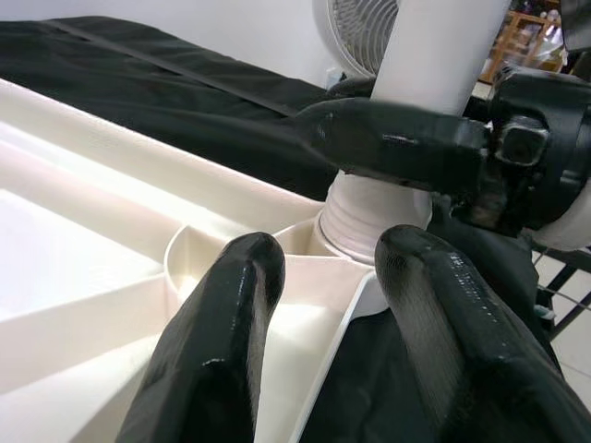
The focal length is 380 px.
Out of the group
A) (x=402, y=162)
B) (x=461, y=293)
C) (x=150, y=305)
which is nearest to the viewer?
(x=461, y=293)

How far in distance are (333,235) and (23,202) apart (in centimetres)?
18.4

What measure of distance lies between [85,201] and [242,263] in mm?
181

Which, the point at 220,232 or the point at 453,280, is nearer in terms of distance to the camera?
the point at 453,280

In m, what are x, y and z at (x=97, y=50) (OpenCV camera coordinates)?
(-0.223, -0.189, 0.406)

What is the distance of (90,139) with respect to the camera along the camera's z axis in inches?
9.18

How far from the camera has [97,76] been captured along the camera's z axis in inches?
13.79

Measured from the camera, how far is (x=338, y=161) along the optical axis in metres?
0.14

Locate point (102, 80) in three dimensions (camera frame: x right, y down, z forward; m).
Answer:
(-0.183, -0.130, 0.343)

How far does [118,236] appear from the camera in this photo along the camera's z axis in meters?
0.21

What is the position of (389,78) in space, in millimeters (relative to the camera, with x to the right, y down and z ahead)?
(36, -55, 144)

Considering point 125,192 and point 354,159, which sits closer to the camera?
point 354,159

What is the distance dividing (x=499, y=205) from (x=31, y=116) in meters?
0.28

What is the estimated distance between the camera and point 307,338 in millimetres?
171

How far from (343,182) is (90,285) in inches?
5.19

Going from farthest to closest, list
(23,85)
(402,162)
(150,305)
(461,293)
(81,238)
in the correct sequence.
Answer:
(23,85) → (81,238) → (150,305) → (402,162) → (461,293)

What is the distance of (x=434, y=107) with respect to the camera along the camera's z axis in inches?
5.46

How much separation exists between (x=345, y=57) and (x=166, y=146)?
38.2cm

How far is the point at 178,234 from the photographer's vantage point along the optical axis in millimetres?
189

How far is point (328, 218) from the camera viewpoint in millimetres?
188

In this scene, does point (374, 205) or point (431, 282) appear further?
point (374, 205)

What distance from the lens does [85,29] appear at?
17.95 inches

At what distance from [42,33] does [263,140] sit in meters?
0.32
